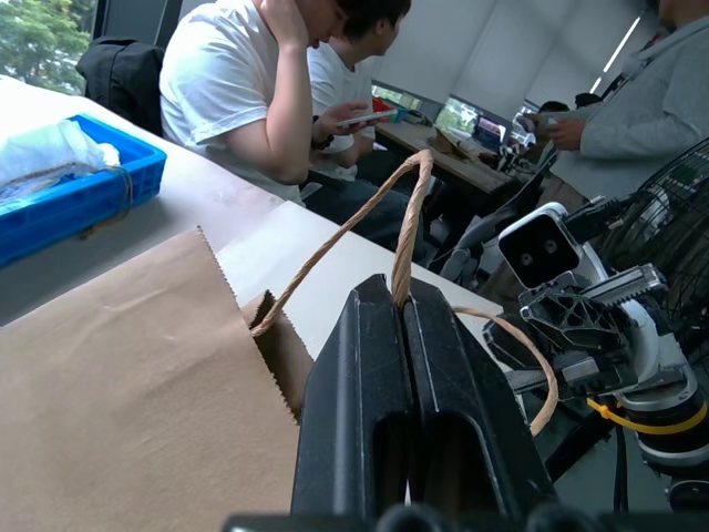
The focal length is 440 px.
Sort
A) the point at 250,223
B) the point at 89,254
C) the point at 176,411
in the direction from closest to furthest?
the point at 176,411
the point at 89,254
the point at 250,223

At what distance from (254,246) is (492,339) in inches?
14.15

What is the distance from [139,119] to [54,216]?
0.527m

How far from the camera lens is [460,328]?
0.075 m

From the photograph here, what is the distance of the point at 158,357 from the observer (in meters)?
0.133

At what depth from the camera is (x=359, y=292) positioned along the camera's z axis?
81 millimetres

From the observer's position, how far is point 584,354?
23.3cm

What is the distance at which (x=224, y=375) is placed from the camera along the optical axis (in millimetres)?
127

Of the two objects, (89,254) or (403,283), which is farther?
(89,254)

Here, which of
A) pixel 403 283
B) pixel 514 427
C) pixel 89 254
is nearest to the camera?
pixel 514 427

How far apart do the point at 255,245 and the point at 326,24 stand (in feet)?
1.954

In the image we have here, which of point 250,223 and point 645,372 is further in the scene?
point 250,223

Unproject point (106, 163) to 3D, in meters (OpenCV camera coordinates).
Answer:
(-0.258, -0.107, 0.450)

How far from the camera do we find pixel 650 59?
1054mm

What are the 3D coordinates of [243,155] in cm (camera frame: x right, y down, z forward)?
(-20.7, -20.7, 81.1)

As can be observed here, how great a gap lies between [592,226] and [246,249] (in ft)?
1.256

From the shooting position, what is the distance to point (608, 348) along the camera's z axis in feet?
0.765

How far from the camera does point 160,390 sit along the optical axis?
4.98 inches

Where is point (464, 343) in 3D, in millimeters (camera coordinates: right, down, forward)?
(18, 13, 71)

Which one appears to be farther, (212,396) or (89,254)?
(89,254)

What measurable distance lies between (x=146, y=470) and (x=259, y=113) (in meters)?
0.759

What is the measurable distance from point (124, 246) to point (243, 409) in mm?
374

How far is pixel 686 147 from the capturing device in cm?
96.2
